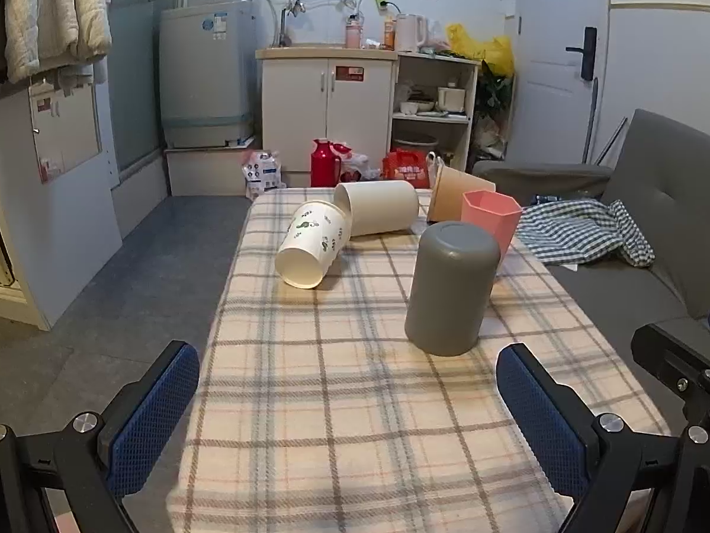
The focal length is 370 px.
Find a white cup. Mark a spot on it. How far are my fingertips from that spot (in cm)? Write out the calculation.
Where the fingertips would meet: at (345, 337), depth ≈ 13.1 cm
White cup: at (318, 230), depth ≈ 37.8 cm
Forward = object depth - fingertip depth = 37.8 - 13.1 = 24.7 cm
Right of the fingertips ≈ -2.8 cm
Down from the fingertips ≈ -4.7 cm
Distance = √(forward² + right² + down²) = √(24.7² + (-2.8)² + (-4.7)²) = 25.3 cm
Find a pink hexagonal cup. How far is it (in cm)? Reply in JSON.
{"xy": [500, 222], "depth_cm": 35.0}
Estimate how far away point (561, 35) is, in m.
1.397
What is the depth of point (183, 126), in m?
1.793
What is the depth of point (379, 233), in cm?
50.2
